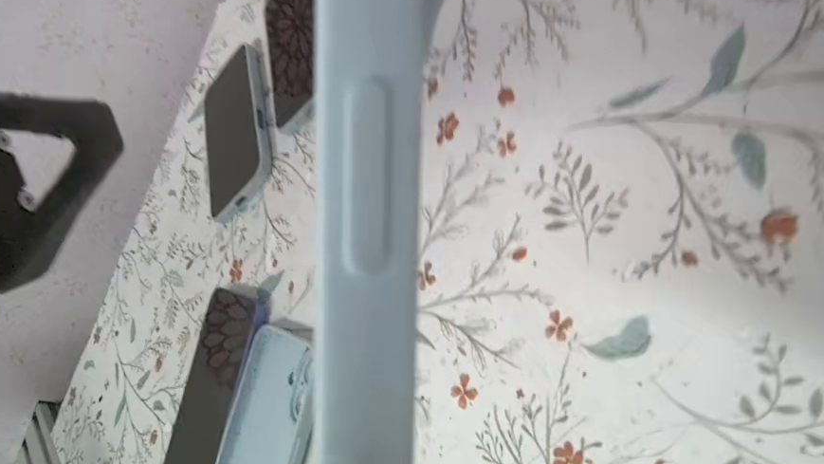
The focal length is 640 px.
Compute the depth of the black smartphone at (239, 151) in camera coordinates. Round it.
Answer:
51 cm.
